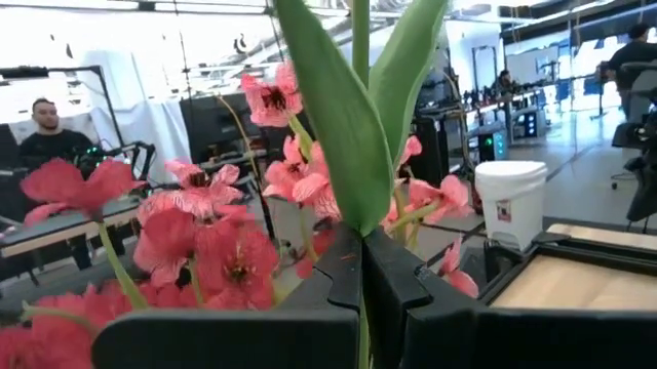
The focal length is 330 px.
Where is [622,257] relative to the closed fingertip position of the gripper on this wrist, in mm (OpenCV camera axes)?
(546, 114, 518)

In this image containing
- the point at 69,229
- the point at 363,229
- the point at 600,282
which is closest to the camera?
the point at 363,229

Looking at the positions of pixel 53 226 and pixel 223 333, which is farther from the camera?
pixel 53 226

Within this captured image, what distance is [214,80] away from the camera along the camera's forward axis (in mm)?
3715

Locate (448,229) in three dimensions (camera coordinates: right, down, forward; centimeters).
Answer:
(105.6, 36.9, 300.1)

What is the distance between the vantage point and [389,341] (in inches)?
2.98

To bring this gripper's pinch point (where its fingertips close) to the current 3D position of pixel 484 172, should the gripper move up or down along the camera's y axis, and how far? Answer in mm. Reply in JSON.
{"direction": "up", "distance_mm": 130}

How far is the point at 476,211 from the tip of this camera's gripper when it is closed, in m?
3.48

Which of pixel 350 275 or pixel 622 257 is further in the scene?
pixel 622 257

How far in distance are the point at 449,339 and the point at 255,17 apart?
174.58 inches

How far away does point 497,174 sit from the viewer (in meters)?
2.27

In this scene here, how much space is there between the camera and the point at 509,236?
236.8 centimetres

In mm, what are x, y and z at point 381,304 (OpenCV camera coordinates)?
(12, 28, 80)

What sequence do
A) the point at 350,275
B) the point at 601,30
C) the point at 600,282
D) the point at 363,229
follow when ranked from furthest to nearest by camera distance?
the point at 601,30
the point at 600,282
the point at 363,229
the point at 350,275

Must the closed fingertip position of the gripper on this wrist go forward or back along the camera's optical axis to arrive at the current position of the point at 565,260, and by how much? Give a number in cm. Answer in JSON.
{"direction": "forward", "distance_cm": 56.3}

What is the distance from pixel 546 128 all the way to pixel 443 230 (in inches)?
125.74

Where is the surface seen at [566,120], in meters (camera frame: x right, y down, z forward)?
(3.441, -0.996, 4.821)

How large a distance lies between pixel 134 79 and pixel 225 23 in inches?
46.28

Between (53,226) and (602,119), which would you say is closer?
(53,226)

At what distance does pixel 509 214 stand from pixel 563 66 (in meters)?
3.79

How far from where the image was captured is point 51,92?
2.87 metres

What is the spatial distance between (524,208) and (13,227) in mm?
3447

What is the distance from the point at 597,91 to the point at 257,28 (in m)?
4.70

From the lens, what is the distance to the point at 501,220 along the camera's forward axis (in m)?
2.38

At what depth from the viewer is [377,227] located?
10.2 cm

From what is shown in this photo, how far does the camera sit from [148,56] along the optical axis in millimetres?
3299

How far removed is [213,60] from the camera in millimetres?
3686
